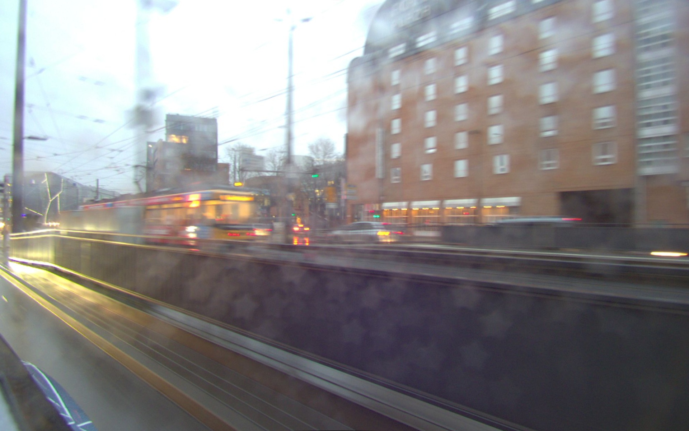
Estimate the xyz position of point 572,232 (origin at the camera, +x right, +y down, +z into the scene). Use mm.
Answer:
(8127, 606, 12463)

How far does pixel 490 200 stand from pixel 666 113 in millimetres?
13410

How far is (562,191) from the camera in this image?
97.2 ft

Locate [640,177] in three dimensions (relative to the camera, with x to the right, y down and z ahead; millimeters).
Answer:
(22039, -2582, 26239)

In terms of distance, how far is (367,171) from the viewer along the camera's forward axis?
1726 inches

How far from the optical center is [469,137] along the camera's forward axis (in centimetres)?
3504

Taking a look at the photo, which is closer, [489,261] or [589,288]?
[589,288]

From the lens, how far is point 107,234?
1102 inches

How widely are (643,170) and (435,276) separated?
2600 centimetres

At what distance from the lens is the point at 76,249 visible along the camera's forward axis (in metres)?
7.17

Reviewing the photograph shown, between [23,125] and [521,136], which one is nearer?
[23,125]

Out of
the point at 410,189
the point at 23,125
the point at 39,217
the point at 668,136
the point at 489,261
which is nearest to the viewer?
the point at 489,261

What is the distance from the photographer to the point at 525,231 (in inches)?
533

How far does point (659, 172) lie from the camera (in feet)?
84.0

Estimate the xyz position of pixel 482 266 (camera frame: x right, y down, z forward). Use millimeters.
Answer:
(4439, 1562, 11087)

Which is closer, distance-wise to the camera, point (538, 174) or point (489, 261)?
point (489, 261)

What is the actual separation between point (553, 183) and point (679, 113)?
880 centimetres

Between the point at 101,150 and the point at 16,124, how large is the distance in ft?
24.4

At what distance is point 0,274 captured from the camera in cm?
981

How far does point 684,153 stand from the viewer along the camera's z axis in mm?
24631

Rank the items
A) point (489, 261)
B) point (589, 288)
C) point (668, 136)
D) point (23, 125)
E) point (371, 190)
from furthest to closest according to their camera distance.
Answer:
point (371, 190) → point (668, 136) → point (23, 125) → point (489, 261) → point (589, 288)

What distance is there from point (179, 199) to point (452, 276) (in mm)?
15548

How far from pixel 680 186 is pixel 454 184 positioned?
54.4 ft
